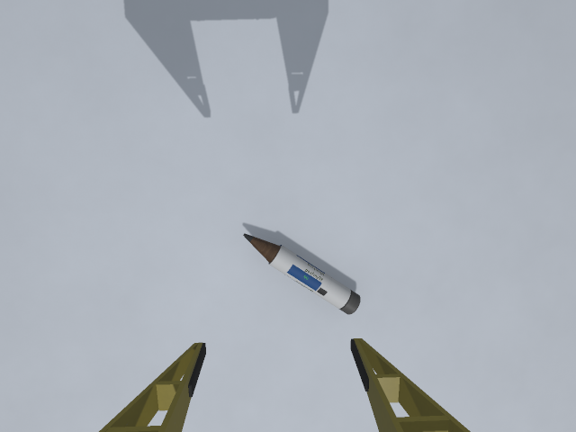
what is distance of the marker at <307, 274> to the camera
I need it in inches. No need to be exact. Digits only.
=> 10
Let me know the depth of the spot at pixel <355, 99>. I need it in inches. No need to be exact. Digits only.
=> 10
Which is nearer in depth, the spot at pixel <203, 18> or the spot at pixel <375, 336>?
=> spot at pixel <203, 18>
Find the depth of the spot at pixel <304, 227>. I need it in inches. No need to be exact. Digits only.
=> 10
